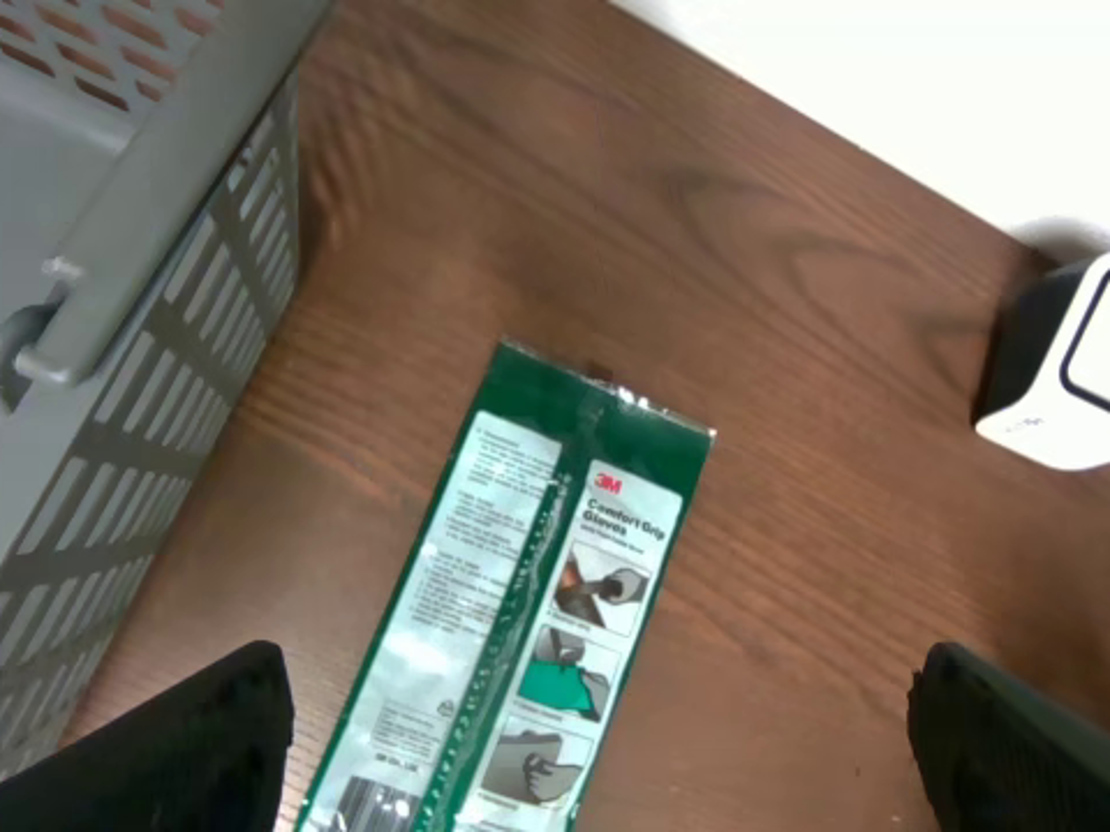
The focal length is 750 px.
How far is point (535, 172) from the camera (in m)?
0.465
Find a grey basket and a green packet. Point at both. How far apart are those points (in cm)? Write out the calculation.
Grey basket: pixel (77, 123), depth ≈ 37.1 cm
Green packet: pixel (493, 673), depth ≈ 39.6 cm
Difference in the image plane ≈ 34.9 cm
Depth difference = 39.6 − 37.1 = 2.5 cm
Distance = √(difference in the image plane² + depth difference²) = √(34.9² + 2.5²) = 35.0 cm
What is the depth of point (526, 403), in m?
0.434
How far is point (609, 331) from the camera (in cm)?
46.0
